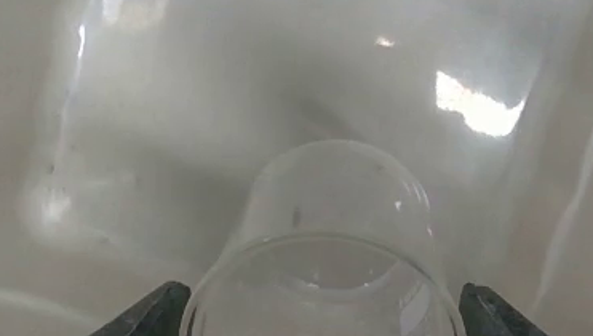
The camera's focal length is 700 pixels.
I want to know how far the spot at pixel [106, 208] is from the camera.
25.4 centimetres
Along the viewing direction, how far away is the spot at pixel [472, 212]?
23.5 centimetres
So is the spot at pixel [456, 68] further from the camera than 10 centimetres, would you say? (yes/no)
yes
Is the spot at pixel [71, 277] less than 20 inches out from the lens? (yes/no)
yes
